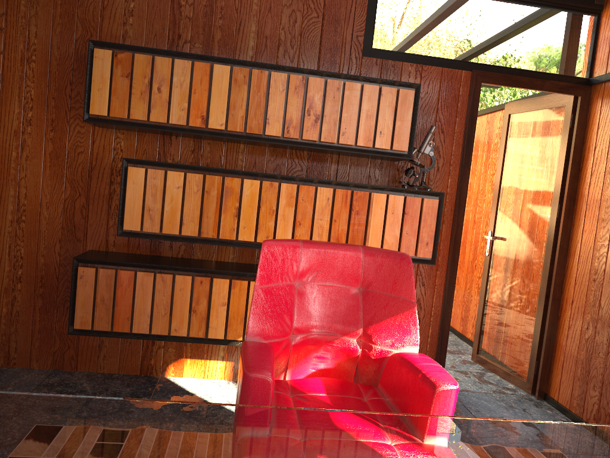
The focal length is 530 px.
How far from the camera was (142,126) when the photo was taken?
259 centimetres

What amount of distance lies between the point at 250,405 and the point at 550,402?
2635 mm

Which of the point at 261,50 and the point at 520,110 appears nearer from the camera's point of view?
the point at 261,50

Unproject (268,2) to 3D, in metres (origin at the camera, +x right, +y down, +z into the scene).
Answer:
(-0.20, -1.24, 2.89)

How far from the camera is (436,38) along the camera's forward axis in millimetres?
3034

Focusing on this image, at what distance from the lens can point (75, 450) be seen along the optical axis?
3.16 feet

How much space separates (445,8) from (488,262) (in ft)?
5.92

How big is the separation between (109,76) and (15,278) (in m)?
1.23

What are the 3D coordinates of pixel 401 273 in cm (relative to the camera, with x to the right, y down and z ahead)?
(34, 16, 189)

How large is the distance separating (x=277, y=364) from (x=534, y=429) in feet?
2.93

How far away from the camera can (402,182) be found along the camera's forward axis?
2.86 metres

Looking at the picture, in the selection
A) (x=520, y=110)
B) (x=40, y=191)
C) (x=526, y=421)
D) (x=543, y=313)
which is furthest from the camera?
(x=520, y=110)

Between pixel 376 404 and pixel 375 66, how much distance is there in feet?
6.40

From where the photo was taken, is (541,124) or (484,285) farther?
(484,285)

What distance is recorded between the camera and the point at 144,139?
2.88 meters

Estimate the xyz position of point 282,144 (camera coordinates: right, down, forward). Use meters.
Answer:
(-0.11, -0.43, 2.67)

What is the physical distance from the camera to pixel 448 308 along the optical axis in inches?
124

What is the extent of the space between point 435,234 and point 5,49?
8.08 ft

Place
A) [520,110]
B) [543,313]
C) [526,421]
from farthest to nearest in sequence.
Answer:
[520,110] → [543,313] → [526,421]

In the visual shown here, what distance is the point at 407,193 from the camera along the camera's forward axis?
2778 mm

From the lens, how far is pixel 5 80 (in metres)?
2.78

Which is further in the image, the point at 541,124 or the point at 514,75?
the point at 541,124

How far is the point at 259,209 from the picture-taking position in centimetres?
270
